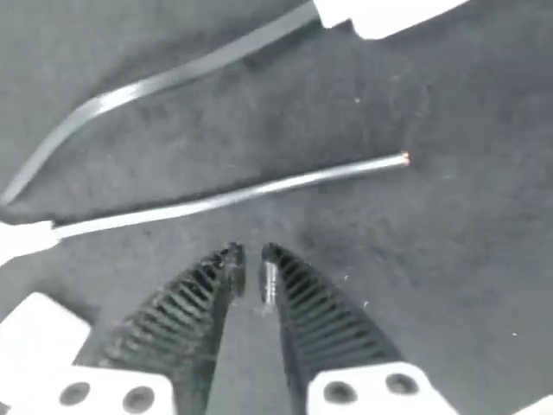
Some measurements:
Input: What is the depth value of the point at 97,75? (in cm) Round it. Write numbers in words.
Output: twelve centimetres
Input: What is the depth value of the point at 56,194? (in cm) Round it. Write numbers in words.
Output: fifteen centimetres
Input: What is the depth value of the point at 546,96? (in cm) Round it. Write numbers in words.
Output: twelve centimetres
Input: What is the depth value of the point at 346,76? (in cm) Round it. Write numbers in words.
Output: twelve centimetres
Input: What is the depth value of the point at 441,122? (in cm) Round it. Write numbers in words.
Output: thirteen centimetres
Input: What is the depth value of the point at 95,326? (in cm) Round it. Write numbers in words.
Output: eighteen centimetres
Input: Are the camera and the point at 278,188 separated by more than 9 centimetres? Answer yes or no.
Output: yes
